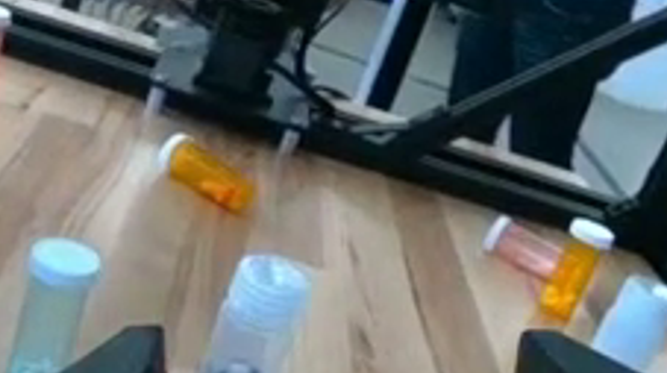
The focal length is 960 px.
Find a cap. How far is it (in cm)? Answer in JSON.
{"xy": [66, 262], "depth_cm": 35.7}
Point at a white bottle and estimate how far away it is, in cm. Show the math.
Position in the image: (268, 295)
Endpoints: (217, 319), (289, 345)
Size in the image = √((289 - 217)² + (345 - 319)²) = 77 px
Physical size ≈ 3.3 cm
Depth = focal length × physical size / size in the image = 960 × 3.3 / 77 = 41.1 cm
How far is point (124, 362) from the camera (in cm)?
9.3
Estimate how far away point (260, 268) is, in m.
0.40
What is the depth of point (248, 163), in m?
0.69
